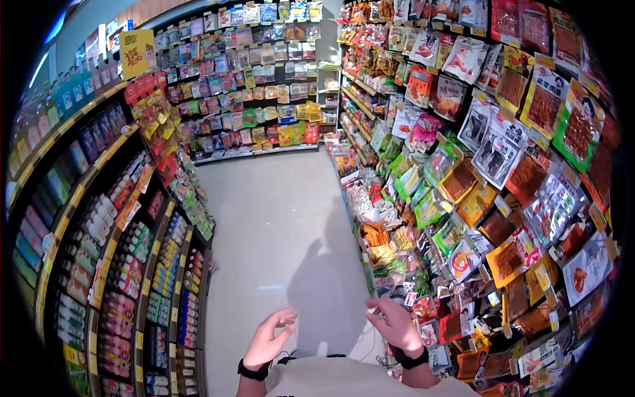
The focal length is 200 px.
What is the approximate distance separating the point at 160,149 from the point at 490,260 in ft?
5.884

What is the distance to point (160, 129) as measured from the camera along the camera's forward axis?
2.962 ft

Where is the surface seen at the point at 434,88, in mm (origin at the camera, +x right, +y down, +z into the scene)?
(719, -651, 961)

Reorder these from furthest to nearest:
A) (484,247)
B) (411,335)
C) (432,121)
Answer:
1. (432,121)
2. (484,247)
3. (411,335)

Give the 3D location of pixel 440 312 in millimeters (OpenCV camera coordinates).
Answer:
(847, 800, 1019)

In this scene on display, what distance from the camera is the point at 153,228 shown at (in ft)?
2.888

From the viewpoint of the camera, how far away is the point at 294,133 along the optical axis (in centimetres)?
262.7

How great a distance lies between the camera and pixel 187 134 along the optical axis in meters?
2.208

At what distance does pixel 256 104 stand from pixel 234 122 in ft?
1.140

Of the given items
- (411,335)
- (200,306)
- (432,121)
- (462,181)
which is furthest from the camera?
(200,306)

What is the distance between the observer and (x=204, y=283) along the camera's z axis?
4.413 feet

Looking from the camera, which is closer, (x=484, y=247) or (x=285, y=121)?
(x=484, y=247)

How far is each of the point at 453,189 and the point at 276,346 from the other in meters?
1.034

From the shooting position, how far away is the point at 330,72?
7.377 ft

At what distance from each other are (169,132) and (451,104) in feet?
5.715

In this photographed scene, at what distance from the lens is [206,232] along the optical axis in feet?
5.140

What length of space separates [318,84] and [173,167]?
196.7cm

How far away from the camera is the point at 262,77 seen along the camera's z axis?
6.596 feet

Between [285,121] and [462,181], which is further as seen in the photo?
[285,121]

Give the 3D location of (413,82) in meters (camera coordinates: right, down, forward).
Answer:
(0.606, -0.706, 1.028)

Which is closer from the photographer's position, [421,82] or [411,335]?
[411,335]

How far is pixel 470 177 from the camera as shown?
2.637ft

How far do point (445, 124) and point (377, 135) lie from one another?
688 millimetres
